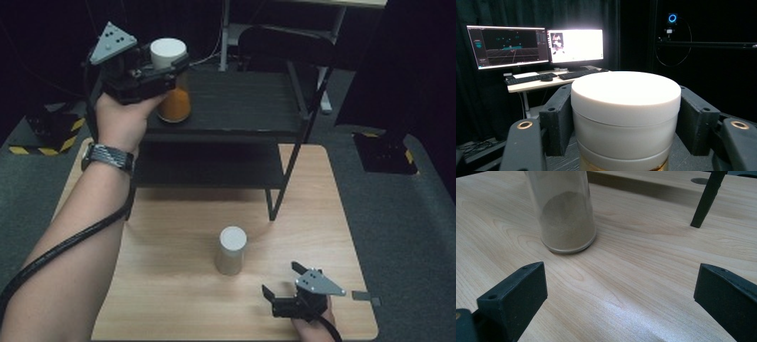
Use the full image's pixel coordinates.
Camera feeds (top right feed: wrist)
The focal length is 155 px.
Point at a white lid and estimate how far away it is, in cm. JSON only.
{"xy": [626, 93], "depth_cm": 6.7}
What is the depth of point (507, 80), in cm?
127.2
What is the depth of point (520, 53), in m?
1.39
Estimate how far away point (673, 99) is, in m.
0.07
